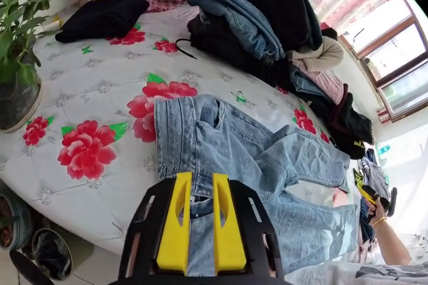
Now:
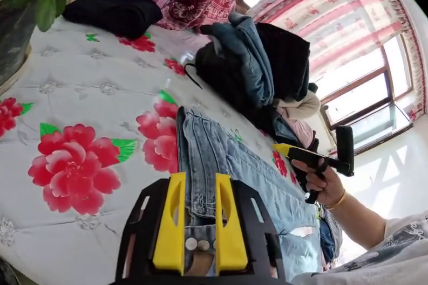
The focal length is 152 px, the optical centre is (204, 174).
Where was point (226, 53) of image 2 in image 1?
[210, 18]
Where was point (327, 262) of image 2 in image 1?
[365, 240]
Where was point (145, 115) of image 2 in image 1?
[135, 100]
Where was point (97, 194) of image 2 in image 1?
[100, 165]
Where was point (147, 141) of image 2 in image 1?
[136, 121]
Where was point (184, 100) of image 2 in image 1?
[174, 76]
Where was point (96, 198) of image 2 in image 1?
[99, 167]
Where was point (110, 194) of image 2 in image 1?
[109, 163]
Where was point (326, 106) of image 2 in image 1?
[367, 59]
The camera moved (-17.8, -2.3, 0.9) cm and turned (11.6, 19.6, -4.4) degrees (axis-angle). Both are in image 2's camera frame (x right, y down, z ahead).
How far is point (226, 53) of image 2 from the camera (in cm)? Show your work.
In image 1: (210, 18)
Lens distortion: too large to triangulate
Depth ≈ 49.9 cm
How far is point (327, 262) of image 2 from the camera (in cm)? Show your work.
In image 1: (365, 240)
Lens distortion: too large to triangulate
Depth ≈ 94.6 cm
